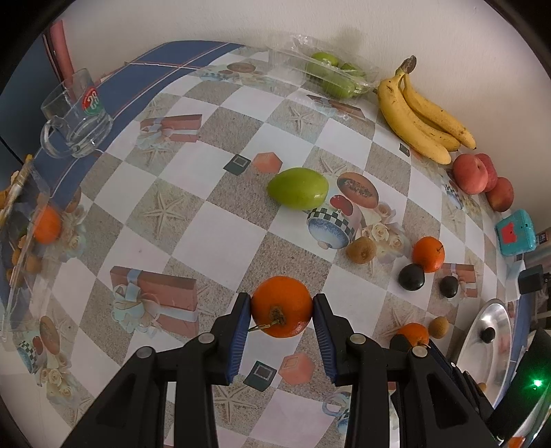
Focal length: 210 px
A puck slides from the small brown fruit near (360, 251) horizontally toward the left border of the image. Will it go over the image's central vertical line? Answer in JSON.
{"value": "yes"}
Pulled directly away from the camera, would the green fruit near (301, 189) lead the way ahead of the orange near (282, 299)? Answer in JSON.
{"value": "yes"}
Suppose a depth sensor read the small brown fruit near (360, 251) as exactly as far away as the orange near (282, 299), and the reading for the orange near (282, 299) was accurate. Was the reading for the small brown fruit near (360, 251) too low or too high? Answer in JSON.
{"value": "too low"}
